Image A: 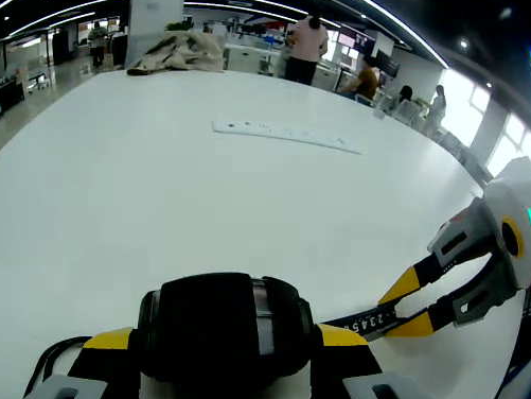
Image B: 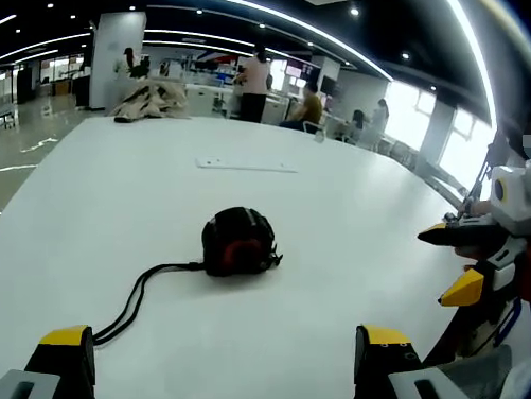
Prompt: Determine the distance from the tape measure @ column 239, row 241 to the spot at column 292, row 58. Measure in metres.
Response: 3.976

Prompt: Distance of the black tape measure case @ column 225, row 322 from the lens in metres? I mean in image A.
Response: 0.063

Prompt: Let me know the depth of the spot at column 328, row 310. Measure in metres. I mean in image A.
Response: 0.168

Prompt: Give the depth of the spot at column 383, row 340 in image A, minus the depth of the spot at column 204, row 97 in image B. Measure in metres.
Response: -2.824

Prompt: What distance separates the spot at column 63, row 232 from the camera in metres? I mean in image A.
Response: 0.146

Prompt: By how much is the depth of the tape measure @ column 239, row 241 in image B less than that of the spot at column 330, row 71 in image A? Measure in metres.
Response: 2.576

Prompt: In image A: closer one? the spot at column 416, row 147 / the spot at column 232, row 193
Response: spot at column 232, row 193

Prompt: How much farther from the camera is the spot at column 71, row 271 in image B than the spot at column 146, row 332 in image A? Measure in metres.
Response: 0.129

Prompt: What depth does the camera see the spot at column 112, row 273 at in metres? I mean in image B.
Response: 0.222

